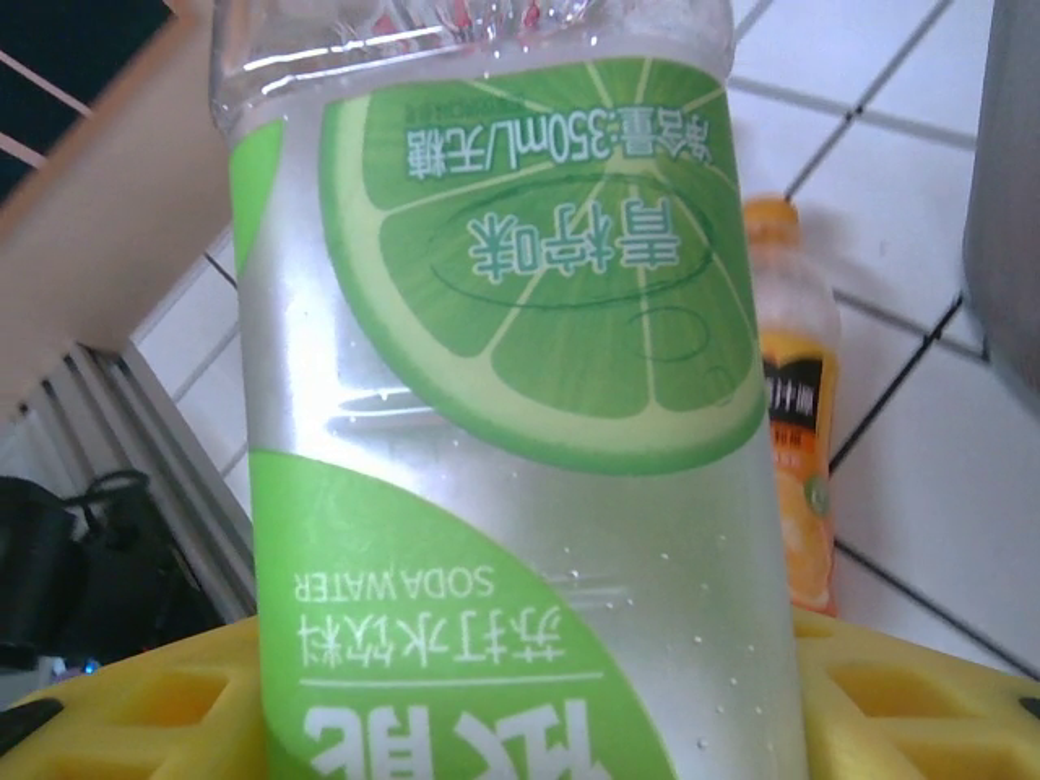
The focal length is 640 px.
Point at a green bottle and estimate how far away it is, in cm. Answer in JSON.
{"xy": [504, 407], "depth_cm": 5.6}
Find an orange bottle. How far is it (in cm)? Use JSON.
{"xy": [798, 441], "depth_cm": 23.5}
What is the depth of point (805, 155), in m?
0.345
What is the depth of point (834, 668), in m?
0.068
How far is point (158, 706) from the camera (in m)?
0.069
